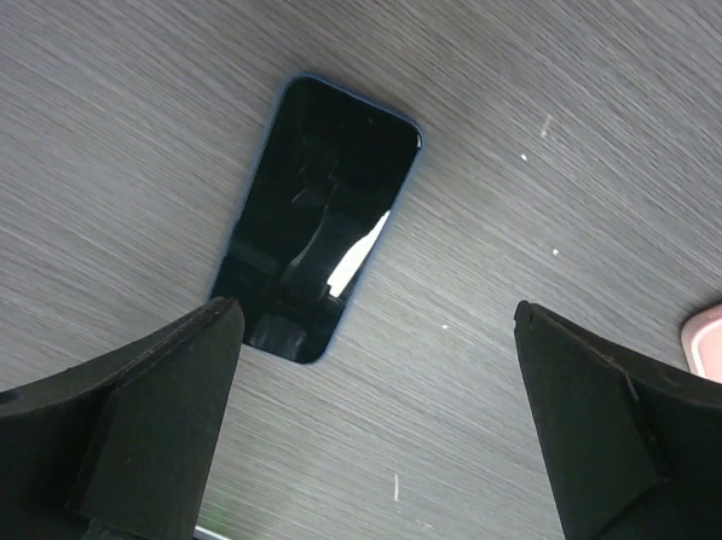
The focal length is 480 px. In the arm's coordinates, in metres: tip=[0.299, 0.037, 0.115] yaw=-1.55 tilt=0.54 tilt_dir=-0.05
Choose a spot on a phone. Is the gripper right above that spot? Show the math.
Phone: at (336, 156)
Spot straight below the gripper: (370, 225)
Offset right in the picture ≈ -0.016 m
Offset up in the picture ≈ 0.035 m
Picture right, in the arm's axes = (cos(yaw), sin(yaw)) = (cos(-1.55), sin(-1.55)) = (0.021, -1.000)
Picture up, in the arm's axes = (-sin(yaw), cos(yaw)) = (1.000, 0.021)
Move = offset right × picture right + offset up × picture up = -0.016 × (0.021, -1.000) + 0.035 × (1.000, 0.021) = (0.035, 0.017) m
Target = tip + move = (0.299, 0.037) + (0.035, 0.017) = (0.334, 0.054) m
Distance to move = √(0.035² + 0.017²) = 0.039 m
Lined up (within 0.02 m)? 0.039 ≥ 0.02, so no
